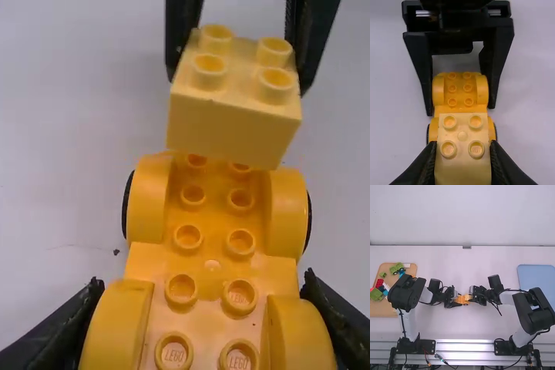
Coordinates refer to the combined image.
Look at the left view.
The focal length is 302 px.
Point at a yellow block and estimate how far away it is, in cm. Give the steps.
Position in the image: (233, 124)
Edge pixels: (172, 82), (301, 110)
Span in pixels = sqrt((301 - 172)^2 + (110 - 82)^2) = 132 px
True span ≈ 3.2 cm
Depth = focal length * true span / span in pixels = 302 * 3.2 / 132 = 7.3 cm
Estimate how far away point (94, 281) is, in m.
0.09
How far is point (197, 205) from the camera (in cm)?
9.7
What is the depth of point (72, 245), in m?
0.11
